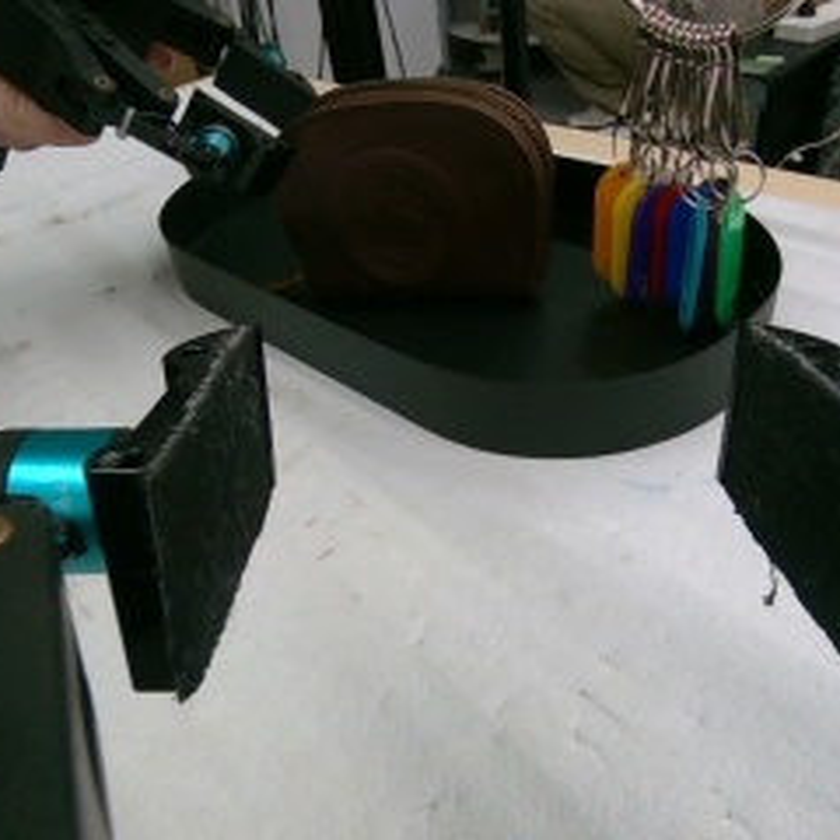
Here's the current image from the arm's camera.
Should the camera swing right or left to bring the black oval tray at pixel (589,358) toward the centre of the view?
right
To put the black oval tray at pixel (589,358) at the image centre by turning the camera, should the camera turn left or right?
right
